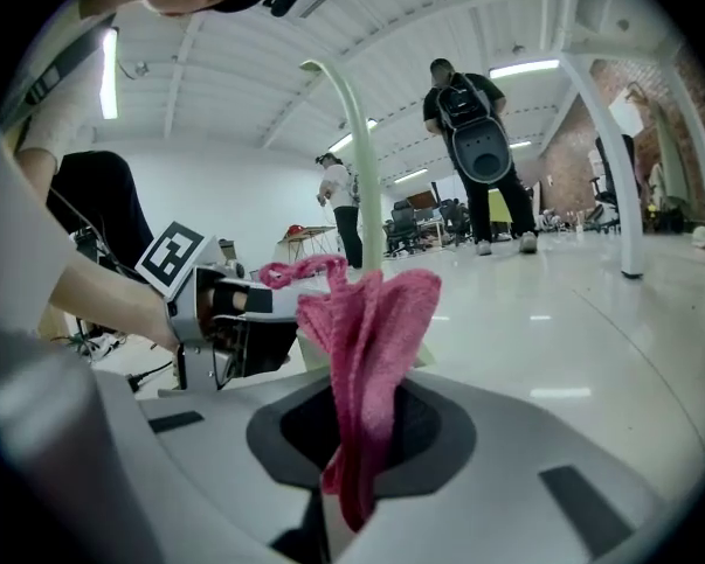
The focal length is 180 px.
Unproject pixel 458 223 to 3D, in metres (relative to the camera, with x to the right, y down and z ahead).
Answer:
(2.519, -1.394, 3.673)

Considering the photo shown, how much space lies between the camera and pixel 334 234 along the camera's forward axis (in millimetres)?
4218

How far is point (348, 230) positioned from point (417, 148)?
4.131 meters

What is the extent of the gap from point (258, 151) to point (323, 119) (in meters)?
1.389

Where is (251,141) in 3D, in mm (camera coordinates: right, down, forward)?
(-2012, -2725, 2680)

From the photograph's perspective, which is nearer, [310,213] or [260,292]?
[260,292]

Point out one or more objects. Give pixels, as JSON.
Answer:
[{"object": "green handle", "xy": [363, 155]}, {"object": "cloth", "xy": [365, 331]}]

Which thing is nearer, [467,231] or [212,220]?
[212,220]

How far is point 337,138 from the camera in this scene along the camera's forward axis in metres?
3.307

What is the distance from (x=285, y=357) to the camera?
192 millimetres

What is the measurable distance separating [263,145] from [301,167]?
962mm

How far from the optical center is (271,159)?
3016 millimetres

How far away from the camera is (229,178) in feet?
8.080

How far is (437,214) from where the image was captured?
4.683 meters

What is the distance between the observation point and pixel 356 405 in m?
0.070

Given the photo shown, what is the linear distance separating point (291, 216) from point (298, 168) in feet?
3.963

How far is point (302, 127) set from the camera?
2739mm

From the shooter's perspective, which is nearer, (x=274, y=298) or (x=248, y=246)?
(x=274, y=298)
